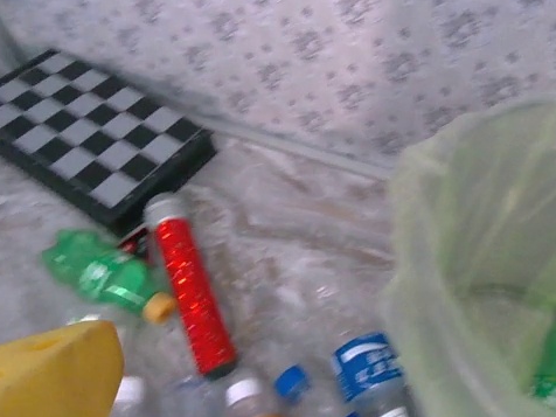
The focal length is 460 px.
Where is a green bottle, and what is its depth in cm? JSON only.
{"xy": [105, 275], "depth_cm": 47.1}
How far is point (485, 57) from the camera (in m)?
0.485
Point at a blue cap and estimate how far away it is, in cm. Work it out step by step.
Position in the image: (292, 382)
Edge pixels: (280, 396), (304, 373)
Size in the image = sqrt((304 - 280)^2 + (396 - 373)^2) = 33 px
Real size ≈ 3.0 cm
Depth = focal length * real size / size in the image = 460 * 3.0 / 33 = 41.8 cm
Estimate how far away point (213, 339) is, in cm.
45.6
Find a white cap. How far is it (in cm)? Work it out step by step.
Position in the image: (166, 207)
Edge pixels: (144, 216), (182, 202)
Size in the image = sqrt((182 - 144)^2 + (216 - 202)^2) = 40 px
Real size ≈ 4.7 cm
Depth = focal length * real size / size in the image = 460 * 4.7 / 40 = 54.0 cm
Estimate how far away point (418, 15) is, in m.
0.476
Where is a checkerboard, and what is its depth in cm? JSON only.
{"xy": [98, 140], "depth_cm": 61.7}
